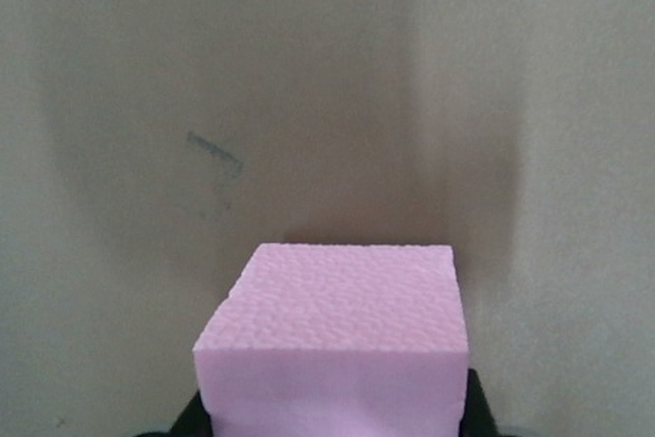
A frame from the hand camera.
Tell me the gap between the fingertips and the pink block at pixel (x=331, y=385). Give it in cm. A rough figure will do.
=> about 5 cm
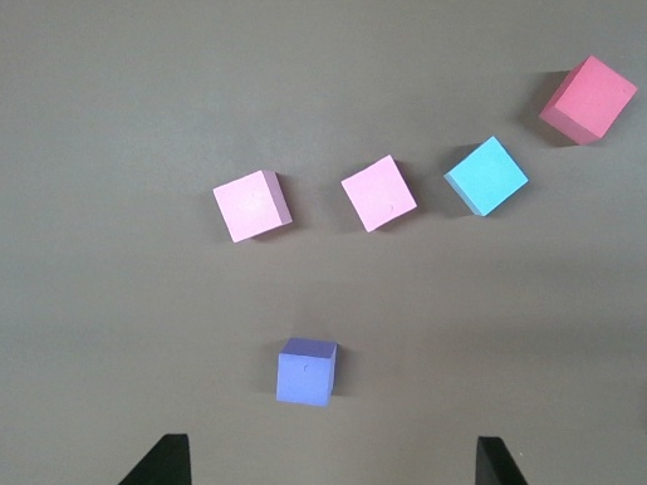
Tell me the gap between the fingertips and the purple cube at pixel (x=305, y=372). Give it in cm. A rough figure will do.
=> about 40 cm
